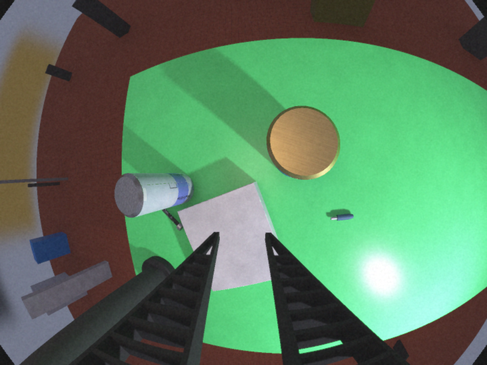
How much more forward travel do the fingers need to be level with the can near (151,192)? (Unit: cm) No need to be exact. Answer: 9
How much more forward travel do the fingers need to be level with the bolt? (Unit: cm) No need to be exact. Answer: 18
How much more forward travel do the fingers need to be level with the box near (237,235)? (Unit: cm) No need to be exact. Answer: 14
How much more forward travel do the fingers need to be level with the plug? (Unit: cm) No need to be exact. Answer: 13
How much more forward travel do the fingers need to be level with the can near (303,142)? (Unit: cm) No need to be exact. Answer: 7
